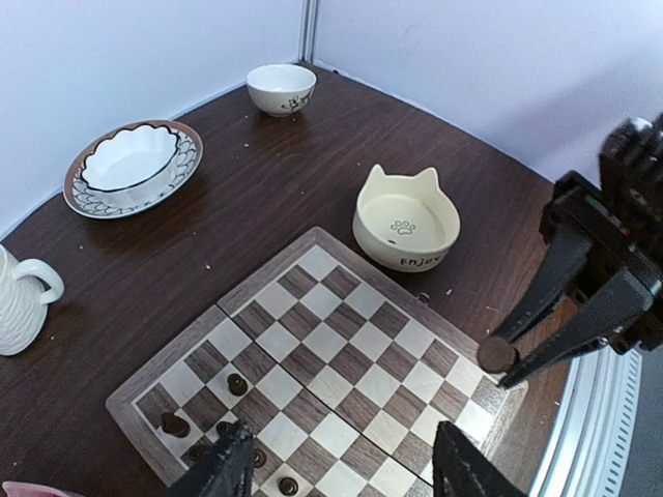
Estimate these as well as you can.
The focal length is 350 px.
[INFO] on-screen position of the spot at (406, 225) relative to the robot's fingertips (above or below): Above
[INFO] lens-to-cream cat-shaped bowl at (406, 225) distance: 43 cm
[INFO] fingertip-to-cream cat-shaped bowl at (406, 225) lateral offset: Right: 8 cm
